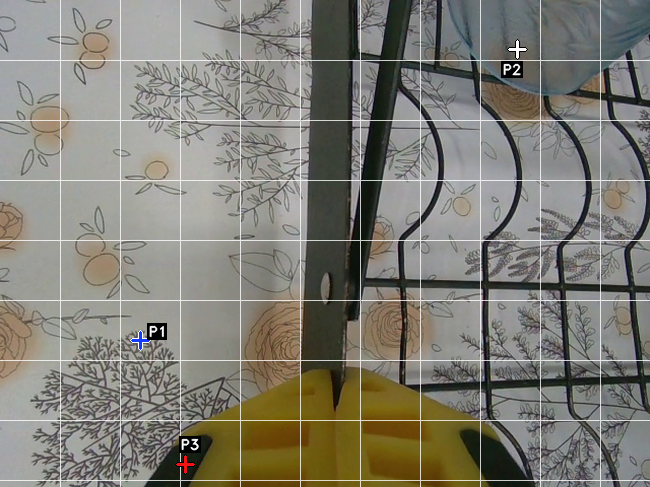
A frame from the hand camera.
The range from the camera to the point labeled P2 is 19.1 centimetres.
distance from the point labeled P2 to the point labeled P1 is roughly 21.2 centimetres
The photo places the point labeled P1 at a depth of 14.2 centimetres.
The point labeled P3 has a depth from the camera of 5.7 centimetres.
